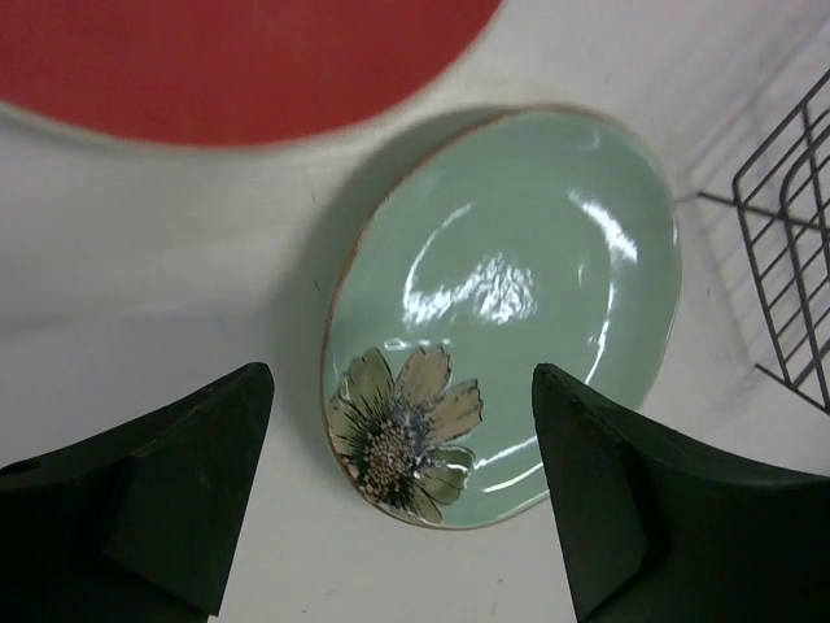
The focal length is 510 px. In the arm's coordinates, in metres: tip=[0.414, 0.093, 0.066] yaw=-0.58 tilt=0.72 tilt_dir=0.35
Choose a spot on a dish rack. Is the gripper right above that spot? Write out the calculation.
Dish rack: pixel (780, 200)
Spot straight below the gripper: (338, 322)
Offset right in the image ≈ 0.291 m
Offset up in the image ≈ 0.030 m
Image right, in the arm's axes = (cos(yaw), sin(yaw)) = (cos(-0.58), sin(-0.58)) = (0.836, -0.548)
Image up, in the arm's axes = (-sin(yaw), cos(yaw)) = (0.548, 0.836)
Move = offset right · image right + offset up · image up = 0.291 · (0.836, -0.548) + 0.030 · (0.548, 0.836) = (0.260, -0.134) m
Target = tip + move = (0.414, 0.093) + (0.260, -0.134) = (0.674, -0.041) m
Length of the move = √(0.260² + (-0.134)²) = 0.292 m
Lined up (within 0.02 m)? 0.292 ≥ 0.02, so no
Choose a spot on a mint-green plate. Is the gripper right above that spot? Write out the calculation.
Mint-green plate: pixel (523, 249)
Spot straight below the gripper: (338, 322)
Offset right in the image ≈ 0.094 m
Offset up in the image ≈ 0.017 m
Image right, in the arm's axes = (cos(yaw), sin(yaw)) = (cos(-0.58), sin(-0.58)) = (0.836, -0.548)
Image up, in the arm's axes = (-sin(yaw), cos(yaw)) = (0.548, 0.836)
Move = offset right · image right + offset up · image up = 0.094 · (0.836, -0.548) + 0.017 · (0.548, 0.836) = (0.088, -0.037) m
Target = tip + move = (0.414, 0.093) + (0.088, -0.037) = (0.502, 0.056) m
Length of the move = √(0.088² + (-0.037)²) = 0.095 m
Lined up (within 0.02 m)? 0.095 ≥ 0.02, so no
